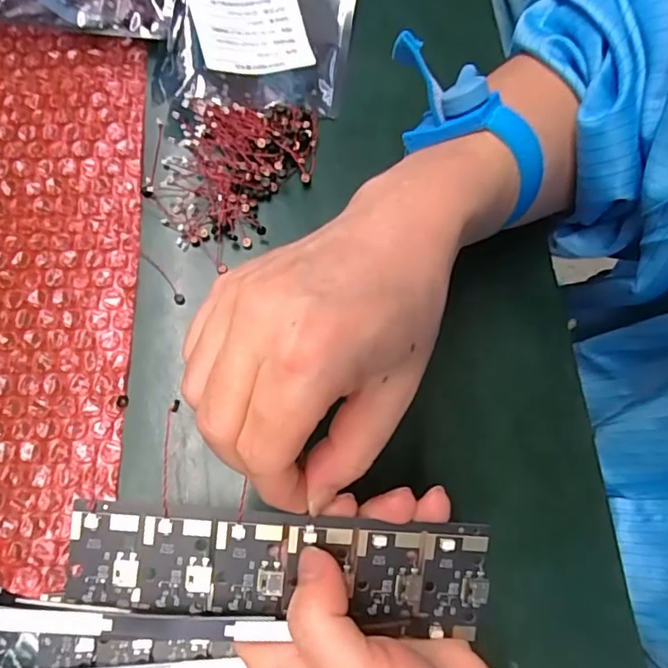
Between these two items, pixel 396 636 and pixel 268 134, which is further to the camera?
pixel 268 134

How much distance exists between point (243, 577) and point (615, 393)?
0.221 meters

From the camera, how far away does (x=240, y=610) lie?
0.500 ft

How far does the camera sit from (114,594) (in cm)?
14.7

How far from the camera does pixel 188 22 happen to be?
0.267 m

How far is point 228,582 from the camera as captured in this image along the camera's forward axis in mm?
154

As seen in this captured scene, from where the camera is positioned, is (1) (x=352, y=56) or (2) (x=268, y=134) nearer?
(2) (x=268, y=134)

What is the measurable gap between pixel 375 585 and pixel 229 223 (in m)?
0.174

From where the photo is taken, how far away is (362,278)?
5.33 inches

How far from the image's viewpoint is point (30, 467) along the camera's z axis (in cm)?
20.4

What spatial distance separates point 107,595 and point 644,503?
0.793 feet

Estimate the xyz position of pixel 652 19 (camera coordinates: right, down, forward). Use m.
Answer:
(0.113, -0.112, 0.206)

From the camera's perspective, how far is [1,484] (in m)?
0.200

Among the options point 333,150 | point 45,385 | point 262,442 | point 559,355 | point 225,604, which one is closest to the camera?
point 262,442

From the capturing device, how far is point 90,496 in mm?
204

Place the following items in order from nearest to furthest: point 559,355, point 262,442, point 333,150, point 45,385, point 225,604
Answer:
point 262,442
point 225,604
point 45,385
point 559,355
point 333,150

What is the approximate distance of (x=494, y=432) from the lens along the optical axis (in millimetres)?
230

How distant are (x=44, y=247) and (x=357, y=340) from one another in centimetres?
19.1

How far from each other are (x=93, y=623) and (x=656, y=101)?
0.259 metres

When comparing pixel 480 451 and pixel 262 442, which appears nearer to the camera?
pixel 262 442

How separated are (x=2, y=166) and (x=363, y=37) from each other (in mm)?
202

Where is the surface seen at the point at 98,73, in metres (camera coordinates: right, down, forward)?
(-0.129, -0.139, 0.276)

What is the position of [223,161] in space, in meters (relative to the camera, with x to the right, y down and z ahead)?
(-0.057, -0.085, 0.259)
